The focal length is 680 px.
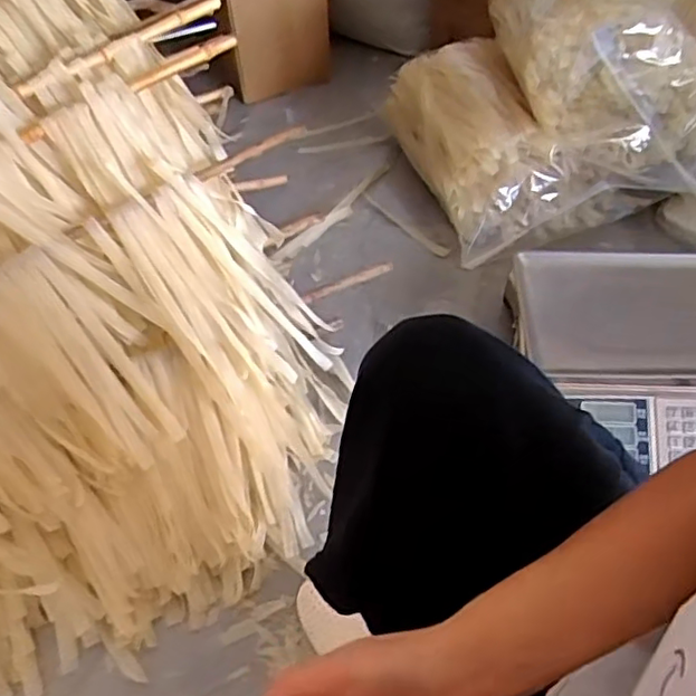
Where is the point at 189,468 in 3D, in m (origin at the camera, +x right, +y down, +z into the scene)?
(-0.197, 0.149, 0.864)

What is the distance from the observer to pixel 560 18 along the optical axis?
94.2cm

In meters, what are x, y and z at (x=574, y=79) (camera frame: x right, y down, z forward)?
(0.338, -0.400, 0.981)

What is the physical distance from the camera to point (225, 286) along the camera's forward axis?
3.006 ft

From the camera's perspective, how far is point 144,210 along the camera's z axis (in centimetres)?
88.9

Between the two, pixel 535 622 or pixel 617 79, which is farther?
pixel 617 79

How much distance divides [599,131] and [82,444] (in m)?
0.86

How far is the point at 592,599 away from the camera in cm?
37.7

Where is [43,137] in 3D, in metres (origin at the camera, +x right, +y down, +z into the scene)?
(-0.394, -0.272, 0.880)

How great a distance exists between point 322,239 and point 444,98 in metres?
0.33

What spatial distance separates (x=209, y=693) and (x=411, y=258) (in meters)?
0.70

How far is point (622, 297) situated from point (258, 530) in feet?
1.98

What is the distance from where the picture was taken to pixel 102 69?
3.035 feet

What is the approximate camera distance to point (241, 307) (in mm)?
921

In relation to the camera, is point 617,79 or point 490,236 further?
point 490,236

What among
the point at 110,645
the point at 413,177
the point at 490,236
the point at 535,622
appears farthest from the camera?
the point at 413,177

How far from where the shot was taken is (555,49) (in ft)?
3.11

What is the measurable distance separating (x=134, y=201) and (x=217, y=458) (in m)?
0.35

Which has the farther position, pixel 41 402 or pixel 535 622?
pixel 41 402

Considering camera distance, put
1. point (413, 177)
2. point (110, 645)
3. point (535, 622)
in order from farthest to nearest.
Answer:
point (413, 177), point (110, 645), point (535, 622)

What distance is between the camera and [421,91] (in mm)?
1207

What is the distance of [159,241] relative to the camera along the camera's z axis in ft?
2.91

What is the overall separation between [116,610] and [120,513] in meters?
0.11
